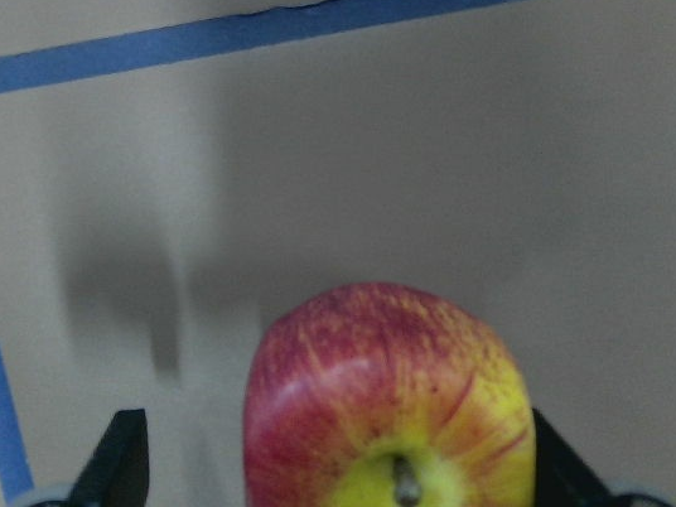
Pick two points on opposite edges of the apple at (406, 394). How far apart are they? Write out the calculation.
True span ≈ 6.4 cm
Endpoints: (246, 394), (526, 394)
Span in the image = 526 - 246 = 280 px
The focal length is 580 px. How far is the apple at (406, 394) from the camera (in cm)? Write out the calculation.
Distance = focal length × true span / span in the image = 580 × 6.4 / 280 = 13.3 cm
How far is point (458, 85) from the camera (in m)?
0.17
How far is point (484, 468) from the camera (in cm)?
12.5
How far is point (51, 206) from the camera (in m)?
0.17
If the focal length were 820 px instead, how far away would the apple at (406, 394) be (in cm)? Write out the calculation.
Distance = focal length × true span / span in the image = 820 × 6.4 / 280 = 18.7 cm
